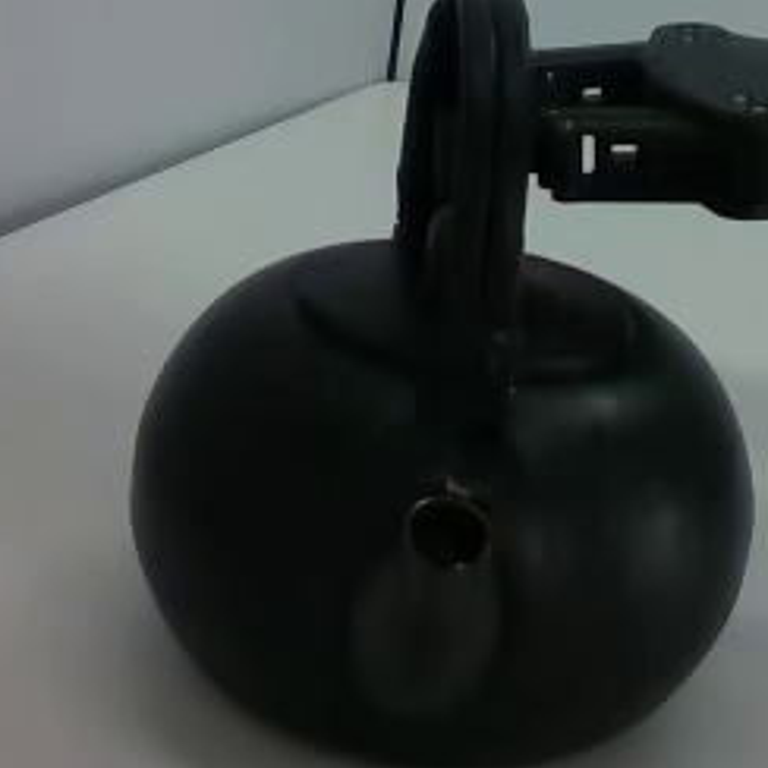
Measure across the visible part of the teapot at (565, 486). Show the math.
Real span ≈ 12.1 cm
Edges: (271, 267), (730, 610)
Span in the image = √((730 − 271)² + (610 − 267)²) = 573 px
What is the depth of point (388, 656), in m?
0.367
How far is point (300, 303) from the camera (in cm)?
39.8
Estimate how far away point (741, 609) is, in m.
0.483
